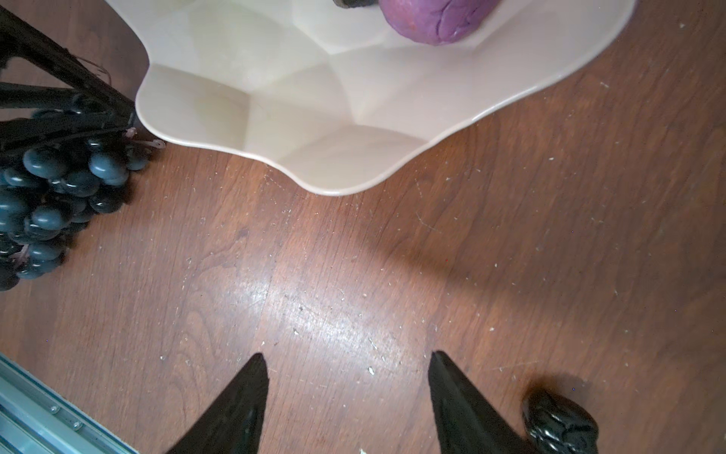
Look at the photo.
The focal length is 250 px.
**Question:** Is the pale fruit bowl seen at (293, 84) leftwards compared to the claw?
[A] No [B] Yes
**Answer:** [B]

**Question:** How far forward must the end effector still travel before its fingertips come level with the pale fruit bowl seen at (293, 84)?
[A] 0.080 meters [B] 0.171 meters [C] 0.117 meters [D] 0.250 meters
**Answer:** [C]

